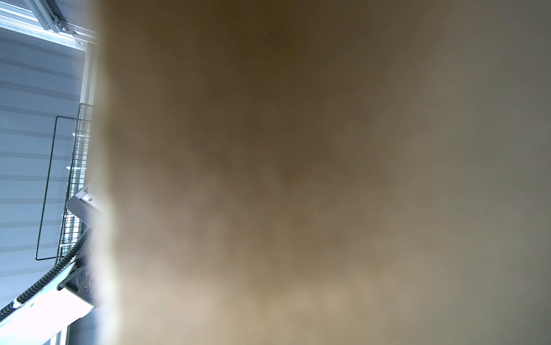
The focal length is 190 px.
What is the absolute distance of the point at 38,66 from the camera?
546 millimetres

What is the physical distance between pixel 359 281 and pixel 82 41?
87.7 centimetres

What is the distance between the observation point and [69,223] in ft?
1.732

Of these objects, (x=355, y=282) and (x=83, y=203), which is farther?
(x=83, y=203)

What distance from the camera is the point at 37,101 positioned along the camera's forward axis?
53.7 centimetres

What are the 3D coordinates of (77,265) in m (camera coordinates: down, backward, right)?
(0.129, -0.272, -0.263)

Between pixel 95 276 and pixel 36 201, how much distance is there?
0.457 metres

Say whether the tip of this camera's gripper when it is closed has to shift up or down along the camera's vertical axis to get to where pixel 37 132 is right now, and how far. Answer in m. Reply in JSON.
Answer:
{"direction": "up", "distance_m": 0.141}

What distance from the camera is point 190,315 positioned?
0.269 feet

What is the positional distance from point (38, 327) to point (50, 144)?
1.593 feet

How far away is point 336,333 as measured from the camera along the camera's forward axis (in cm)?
12.8

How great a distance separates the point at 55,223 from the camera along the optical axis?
0.525 meters

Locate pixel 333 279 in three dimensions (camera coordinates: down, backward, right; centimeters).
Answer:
(7.1, -13.2, 4.7)

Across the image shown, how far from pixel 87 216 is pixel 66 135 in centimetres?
47.4

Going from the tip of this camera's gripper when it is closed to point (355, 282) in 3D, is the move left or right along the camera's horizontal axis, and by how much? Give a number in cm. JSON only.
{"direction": "right", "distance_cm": 6.2}

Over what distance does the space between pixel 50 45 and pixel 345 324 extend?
90.7 cm

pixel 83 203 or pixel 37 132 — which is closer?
pixel 83 203

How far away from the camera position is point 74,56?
0.587 m

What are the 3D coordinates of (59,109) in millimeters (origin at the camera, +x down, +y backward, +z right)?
(-157, -557, -594)

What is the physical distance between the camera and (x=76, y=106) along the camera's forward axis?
22.69 inches

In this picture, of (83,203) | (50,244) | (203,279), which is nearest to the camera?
(203,279)

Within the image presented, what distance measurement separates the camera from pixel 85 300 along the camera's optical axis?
0.262 m

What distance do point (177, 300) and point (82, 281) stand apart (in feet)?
0.986

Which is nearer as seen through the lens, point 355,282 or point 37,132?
point 355,282

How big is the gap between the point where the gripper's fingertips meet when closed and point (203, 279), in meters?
0.053

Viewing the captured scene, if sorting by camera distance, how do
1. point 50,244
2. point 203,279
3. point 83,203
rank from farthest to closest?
point 50,244
point 83,203
point 203,279

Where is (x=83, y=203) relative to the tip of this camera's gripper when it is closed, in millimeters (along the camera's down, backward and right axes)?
(-7, -157, -235)
